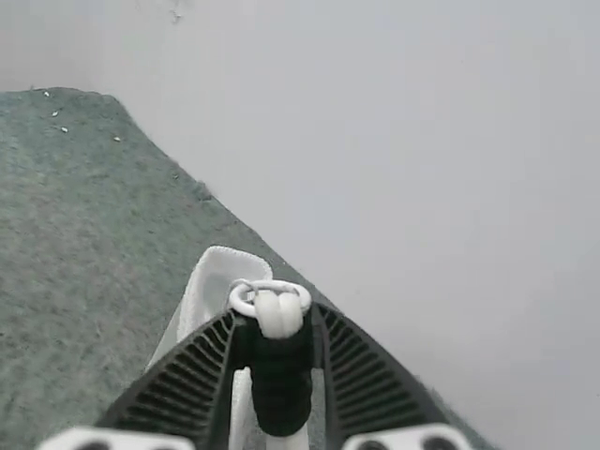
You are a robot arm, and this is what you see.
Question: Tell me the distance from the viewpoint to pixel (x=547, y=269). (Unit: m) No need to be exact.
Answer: 0.39 meters

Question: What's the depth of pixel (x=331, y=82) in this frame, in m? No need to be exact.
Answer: 0.47 meters

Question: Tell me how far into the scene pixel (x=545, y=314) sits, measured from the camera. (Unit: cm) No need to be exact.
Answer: 41 centimeters

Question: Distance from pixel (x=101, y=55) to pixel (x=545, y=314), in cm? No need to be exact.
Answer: 71 centimeters

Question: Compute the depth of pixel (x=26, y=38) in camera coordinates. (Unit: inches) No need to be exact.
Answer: 30 inches

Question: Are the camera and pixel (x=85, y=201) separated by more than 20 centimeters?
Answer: Yes

